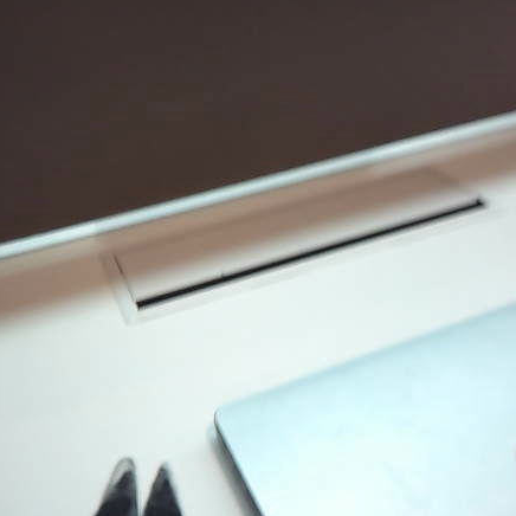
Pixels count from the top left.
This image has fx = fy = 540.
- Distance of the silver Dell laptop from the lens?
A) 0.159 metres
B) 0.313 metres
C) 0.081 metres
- B
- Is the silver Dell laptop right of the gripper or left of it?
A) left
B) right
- B
